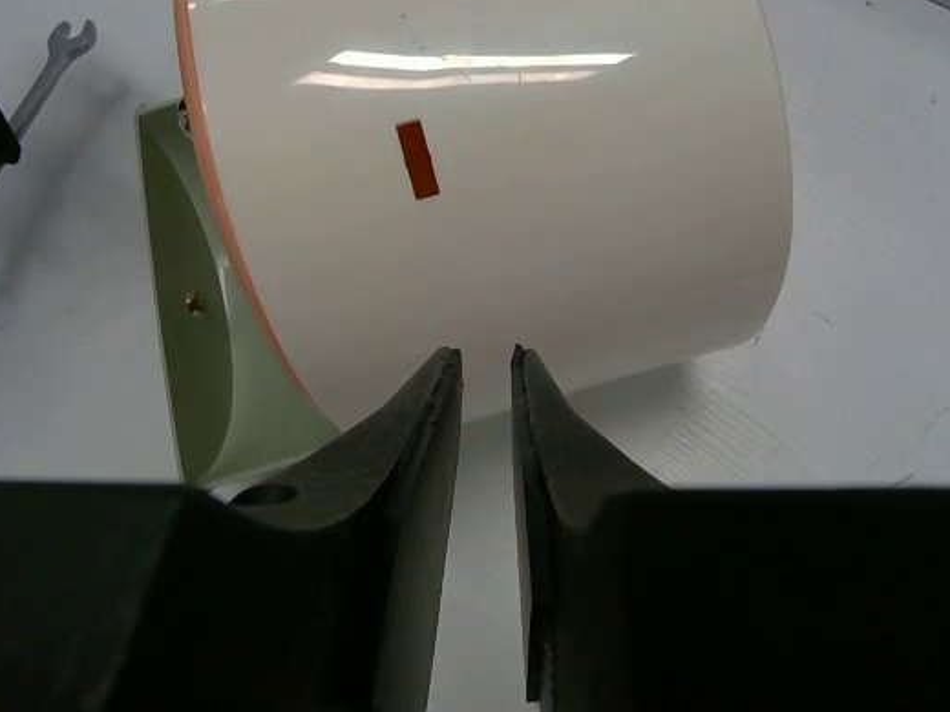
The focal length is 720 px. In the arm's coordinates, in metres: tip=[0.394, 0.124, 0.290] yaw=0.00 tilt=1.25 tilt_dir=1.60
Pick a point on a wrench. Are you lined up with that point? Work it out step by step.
Wrench: pixel (66, 48)
Where the gripper would land if lowered vertically: (552, 488)
Gap right in the picture ≈ -0.305 m
Gap up in the picture ≈ 0.266 m
Picture right, in the arm's axes = (cos(yaw), sin(yaw)) = (cos(0.00), sin(0.00)) = (1.000, 0.000)
Picture up, in the arm's axes = (-sin(yaw), cos(yaw)) = (0.000, 1.000)
Move = gap right × picture right + gap up × picture up = -0.305 × (1.000, 0.000) + 0.266 × (0.000, 1.000) = (-0.305, 0.266) m
Goal = tip + move = (0.394, 0.124) + (-0.305, 0.266) = (0.089, 0.390) m
Distance to move = √((-0.305)² + 0.266²) = 0.405 m
Lined up (within 0.02 m)? 0.405 ≥ 0.02, so no
